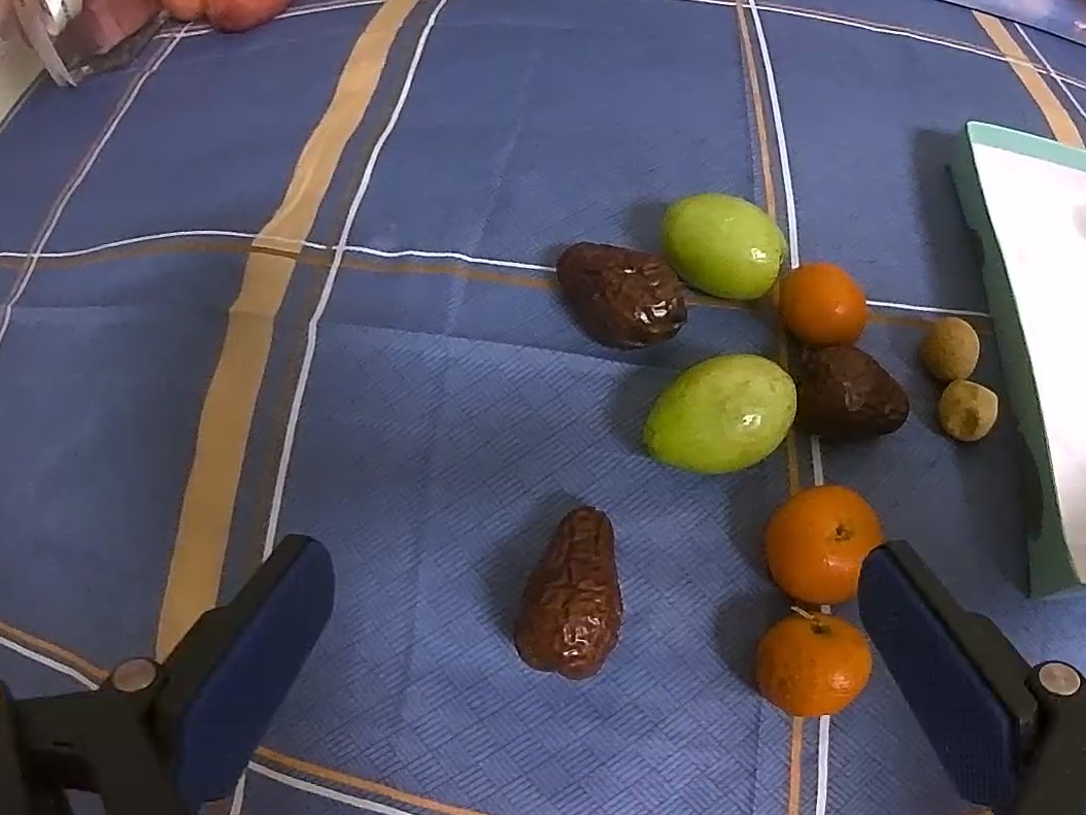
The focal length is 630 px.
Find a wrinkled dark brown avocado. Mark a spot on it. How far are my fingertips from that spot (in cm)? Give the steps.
Where the fingertips would meet: pixel (588, 518), depth: about 13.1 cm
Wrinkled dark brown avocado: pixel (571, 599), depth: about 17.3 cm
Ahead = object depth - fingertip depth = 17.3 - 13.1 = 4.2 cm
Right of the fingertips: about -0.5 cm
Down from the fingertips: about 3.6 cm
Straight-line distance = sqrt(ahead^2 + right^2 + down^2) = sqrt(4.2^2 + (-0.5)^2 + 3.6^2) = 5.6 cm
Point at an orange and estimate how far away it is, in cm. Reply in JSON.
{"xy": [823, 533], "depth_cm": 17.8}
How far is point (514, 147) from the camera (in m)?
0.29
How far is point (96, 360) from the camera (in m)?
0.24
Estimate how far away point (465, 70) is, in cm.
32.4
